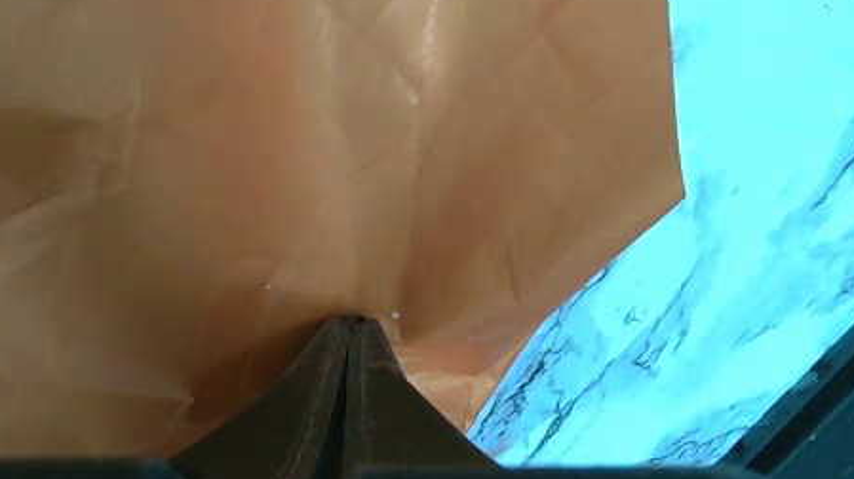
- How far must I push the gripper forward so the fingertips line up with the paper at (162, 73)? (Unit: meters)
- Roughly 0.018 meters.
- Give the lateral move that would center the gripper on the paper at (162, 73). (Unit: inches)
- 1.2 inches left.
